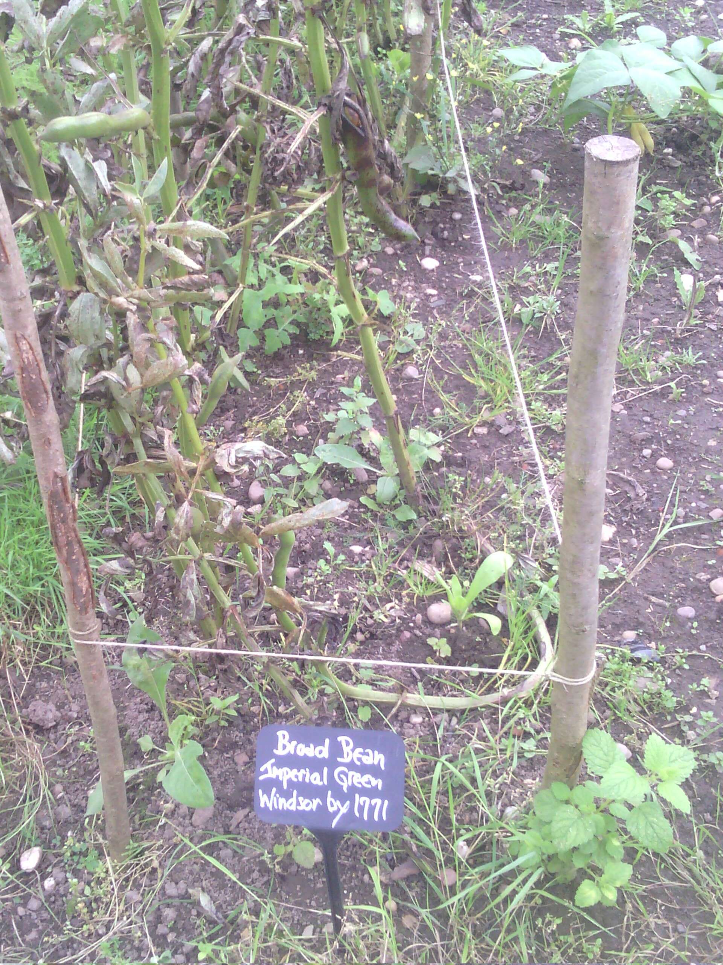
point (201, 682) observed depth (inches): 44
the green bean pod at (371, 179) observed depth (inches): 41
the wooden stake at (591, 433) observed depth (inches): 32
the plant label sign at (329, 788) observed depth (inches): 34
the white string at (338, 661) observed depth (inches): 39
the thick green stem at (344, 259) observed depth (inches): 43
